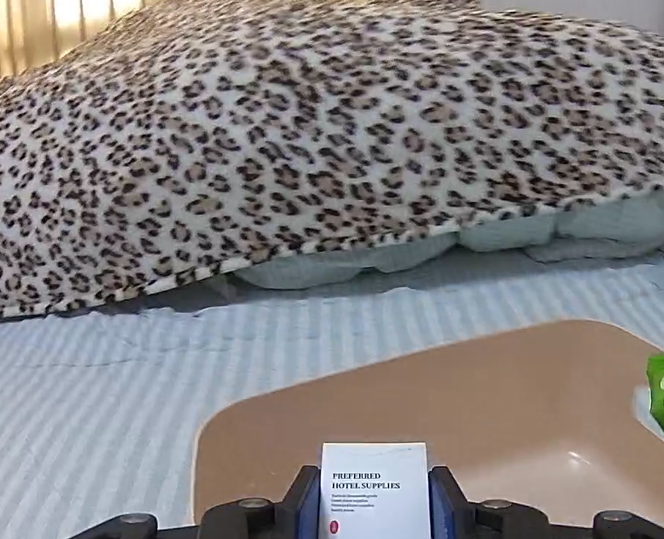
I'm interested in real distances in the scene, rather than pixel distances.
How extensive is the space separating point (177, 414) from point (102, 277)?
10.84 inches

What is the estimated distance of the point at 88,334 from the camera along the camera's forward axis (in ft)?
2.080

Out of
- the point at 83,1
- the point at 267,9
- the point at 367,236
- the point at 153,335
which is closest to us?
the point at 153,335

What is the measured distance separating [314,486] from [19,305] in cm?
70.3

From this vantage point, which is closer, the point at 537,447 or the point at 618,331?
the point at 618,331

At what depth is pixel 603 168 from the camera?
640mm

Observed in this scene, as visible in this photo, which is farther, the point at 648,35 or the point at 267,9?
the point at 267,9

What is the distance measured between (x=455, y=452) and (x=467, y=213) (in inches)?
14.51

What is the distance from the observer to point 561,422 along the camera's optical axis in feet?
1.251

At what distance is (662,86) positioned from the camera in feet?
2.019

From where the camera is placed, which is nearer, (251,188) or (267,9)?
(251,188)

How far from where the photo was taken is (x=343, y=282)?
728 millimetres

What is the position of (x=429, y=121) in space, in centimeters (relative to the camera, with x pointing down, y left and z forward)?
(-17.9, -11.2, 62.9)

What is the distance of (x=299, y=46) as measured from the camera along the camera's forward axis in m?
0.663

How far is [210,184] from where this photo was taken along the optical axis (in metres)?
0.639

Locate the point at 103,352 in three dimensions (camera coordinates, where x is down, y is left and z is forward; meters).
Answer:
(0.090, 0.270, 0.600)

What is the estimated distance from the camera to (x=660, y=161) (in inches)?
24.66

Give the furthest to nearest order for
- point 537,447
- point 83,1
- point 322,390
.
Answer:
point 83,1
point 537,447
point 322,390

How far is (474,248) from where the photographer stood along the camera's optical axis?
2.533 ft

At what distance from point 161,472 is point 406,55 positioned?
0.550 metres

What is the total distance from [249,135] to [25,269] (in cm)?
35.5

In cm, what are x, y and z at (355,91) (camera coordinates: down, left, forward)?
(-21.4, -2.5, 63.2)

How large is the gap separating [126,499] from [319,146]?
433 millimetres
